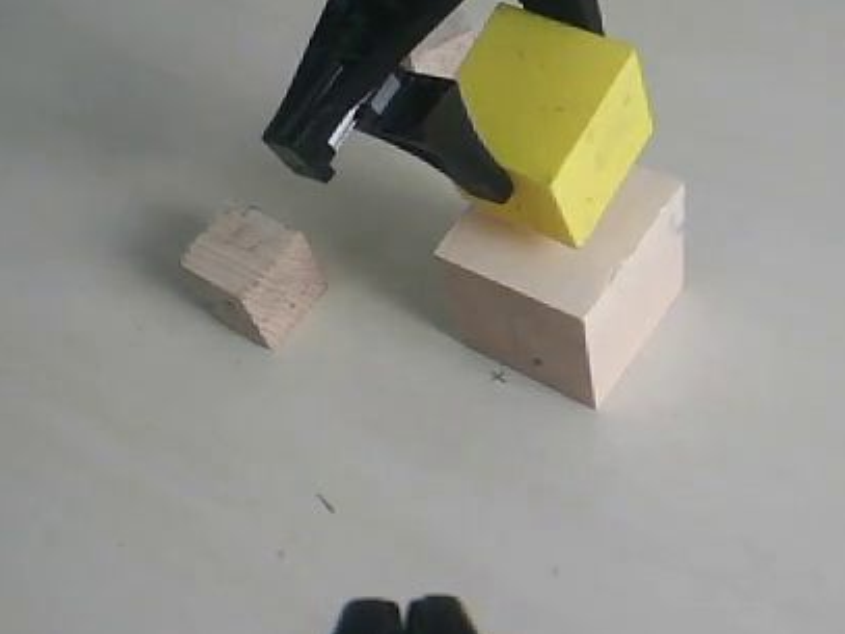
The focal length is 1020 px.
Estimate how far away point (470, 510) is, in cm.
48.0
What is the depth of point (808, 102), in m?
0.55
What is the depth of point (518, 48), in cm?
38.7
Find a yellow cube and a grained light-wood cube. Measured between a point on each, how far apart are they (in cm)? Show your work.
Yellow cube: at (553, 92), depth ~ 37.9 cm
Grained light-wood cube: at (254, 273), depth ~ 51.8 cm
Offset in the image plane ~ 13.9 cm
Depth offset = 51.8 - 37.9 = 13.9 cm
Total distance = sqrt(offset in the image plane**2 + depth offset**2) = sqrt(13.9**2 + 13.9**2) = 19.7 cm
